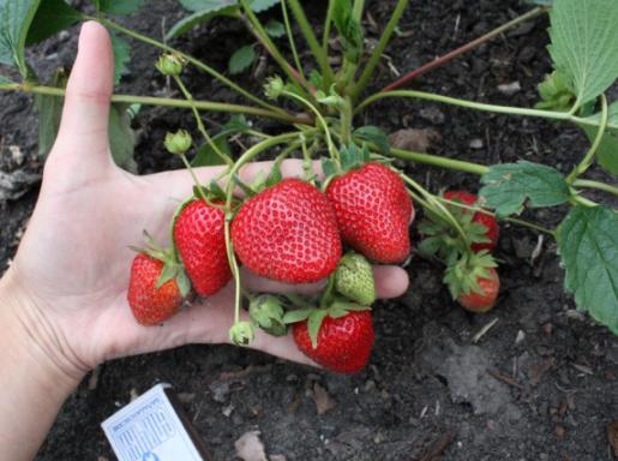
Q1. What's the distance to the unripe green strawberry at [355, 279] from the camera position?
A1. 43.0cm.

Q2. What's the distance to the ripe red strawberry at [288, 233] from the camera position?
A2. 41.3cm.

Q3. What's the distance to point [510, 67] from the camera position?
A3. 57.6cm.

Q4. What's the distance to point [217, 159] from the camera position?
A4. 53.2cm.

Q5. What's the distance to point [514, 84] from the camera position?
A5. 57.0cm.

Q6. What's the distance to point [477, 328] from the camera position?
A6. 52.1cm.

